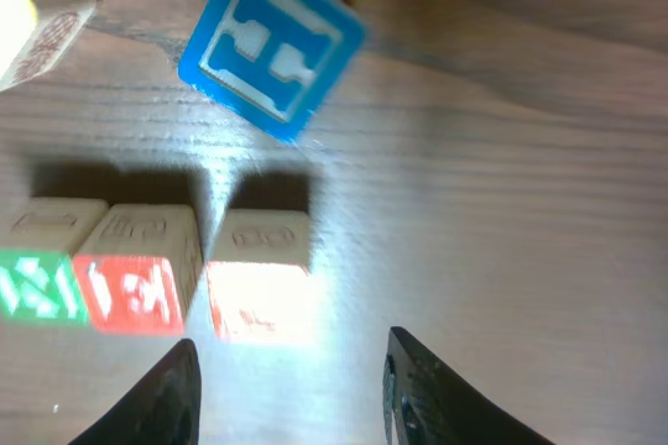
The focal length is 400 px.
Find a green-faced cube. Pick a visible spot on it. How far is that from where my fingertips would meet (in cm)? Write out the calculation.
Where the fingertips would meet: at (281, 368), depth ≈ 9.5 cm
Green-faced cube: at (22, 258), depth ≈ 11.8 cm
Forward = object depth − fingertip depth = 11.8 − 9.5 = 2.3 cm
Right of the fingertips ≈ -7.7 cm
Down from the fingertips ≈ -2.3 cm
Straight-line distance = √(forward² + right² + down²) = √(2.3² + (-7.7)² + (-2.3)²) = 8.4 cm
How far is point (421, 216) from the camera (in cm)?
13.8
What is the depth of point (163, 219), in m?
0.131
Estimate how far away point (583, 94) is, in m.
0.113
